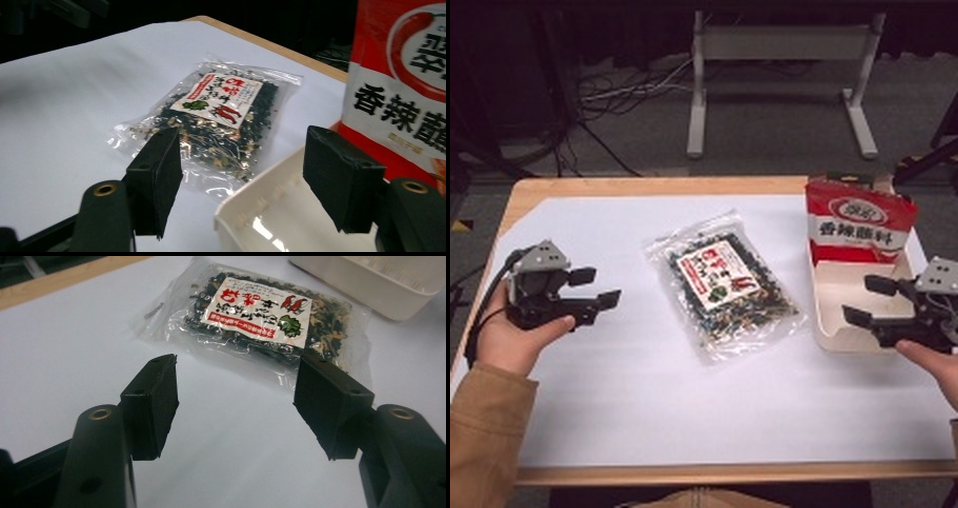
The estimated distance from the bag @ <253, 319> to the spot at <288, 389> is 4 inches.
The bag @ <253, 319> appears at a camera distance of 11 inches.
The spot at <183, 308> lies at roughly 11 inches from the camera.
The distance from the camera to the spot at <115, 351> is 10 inches.
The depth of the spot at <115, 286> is 12 inches.
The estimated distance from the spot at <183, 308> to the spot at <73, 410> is 6 inches.
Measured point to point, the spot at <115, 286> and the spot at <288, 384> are 10 inches apart.
